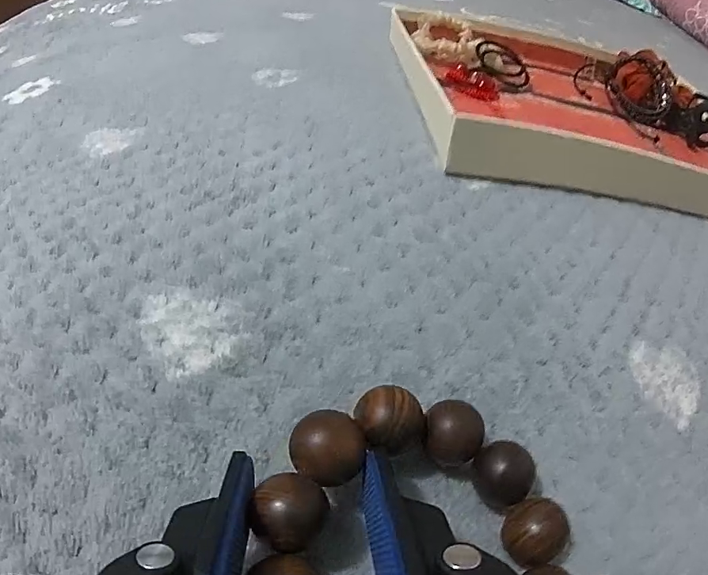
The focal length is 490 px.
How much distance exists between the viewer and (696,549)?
0.390 feet

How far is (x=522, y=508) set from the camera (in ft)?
0.38

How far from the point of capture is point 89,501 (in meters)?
0.11

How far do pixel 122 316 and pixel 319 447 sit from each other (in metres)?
0.09

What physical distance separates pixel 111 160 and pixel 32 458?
0.559 feet

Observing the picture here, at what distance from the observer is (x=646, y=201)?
259 mm

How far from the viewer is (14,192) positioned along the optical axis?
0.21 m

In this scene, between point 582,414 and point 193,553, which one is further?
point 582,414

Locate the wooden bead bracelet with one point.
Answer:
(535, 530)

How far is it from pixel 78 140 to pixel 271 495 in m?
0.25

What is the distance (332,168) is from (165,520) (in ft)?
0.59

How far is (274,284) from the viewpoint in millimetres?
179

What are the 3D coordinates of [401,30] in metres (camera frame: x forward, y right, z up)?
(0.340, 0.040, 0.199)

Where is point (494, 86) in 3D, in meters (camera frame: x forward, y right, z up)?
(0.338, 0.107, 0.152)

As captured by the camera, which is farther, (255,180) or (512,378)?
(255,180)

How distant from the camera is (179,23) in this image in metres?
0.45

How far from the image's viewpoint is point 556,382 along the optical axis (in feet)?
0.54
